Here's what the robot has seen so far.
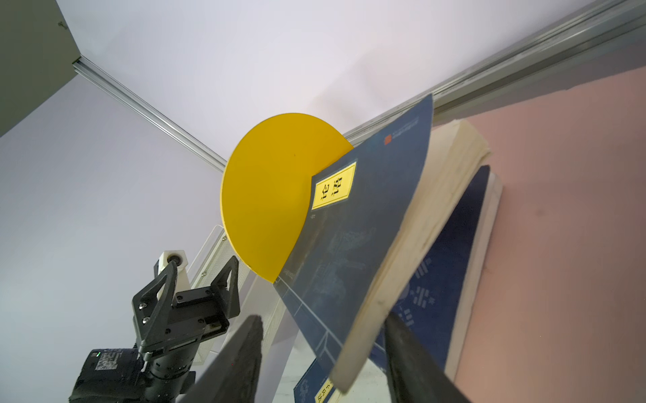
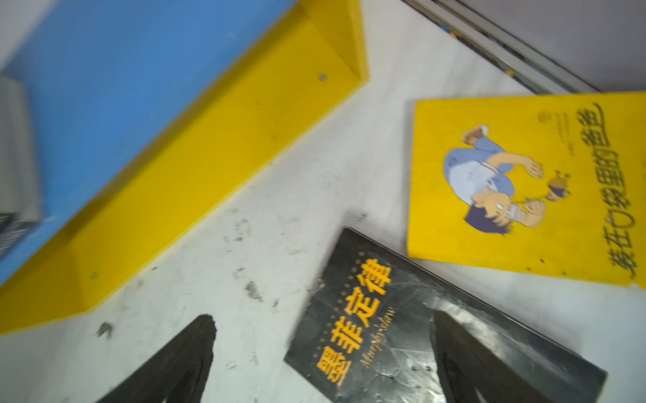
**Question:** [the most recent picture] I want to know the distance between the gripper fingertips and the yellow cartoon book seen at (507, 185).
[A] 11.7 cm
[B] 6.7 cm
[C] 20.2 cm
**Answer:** C

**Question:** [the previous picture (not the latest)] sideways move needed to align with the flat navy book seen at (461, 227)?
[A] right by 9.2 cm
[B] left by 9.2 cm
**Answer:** A

